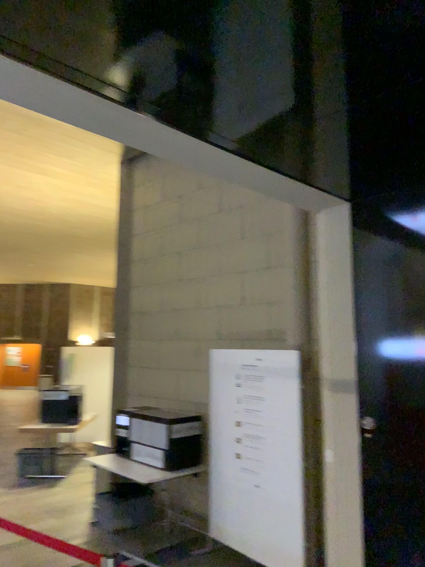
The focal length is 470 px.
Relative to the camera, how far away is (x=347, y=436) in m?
3.26

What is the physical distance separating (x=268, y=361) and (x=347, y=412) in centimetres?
113

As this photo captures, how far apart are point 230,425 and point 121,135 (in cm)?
331

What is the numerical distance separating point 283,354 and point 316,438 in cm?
74

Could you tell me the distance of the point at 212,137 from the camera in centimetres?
239

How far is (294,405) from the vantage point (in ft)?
13.0

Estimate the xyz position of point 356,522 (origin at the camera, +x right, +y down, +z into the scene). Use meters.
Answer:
(0.97, 1.65, 3.16)

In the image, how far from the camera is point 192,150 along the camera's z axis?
250cm

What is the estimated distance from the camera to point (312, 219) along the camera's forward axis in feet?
13.7

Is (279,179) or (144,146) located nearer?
(144,146)

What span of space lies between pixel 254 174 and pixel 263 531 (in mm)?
3166

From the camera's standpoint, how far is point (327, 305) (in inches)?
139

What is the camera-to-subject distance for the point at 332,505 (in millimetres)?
3443

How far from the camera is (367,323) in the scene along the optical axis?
3219 mm

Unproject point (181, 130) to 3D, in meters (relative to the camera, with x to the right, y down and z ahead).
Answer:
(-0.14, -0.70, 2.25)

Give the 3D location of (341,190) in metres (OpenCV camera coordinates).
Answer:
(0.96, -0.65, 3.49)

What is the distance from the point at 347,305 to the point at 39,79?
2434mm

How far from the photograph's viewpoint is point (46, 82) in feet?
6.15

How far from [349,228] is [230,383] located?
2.12 metres
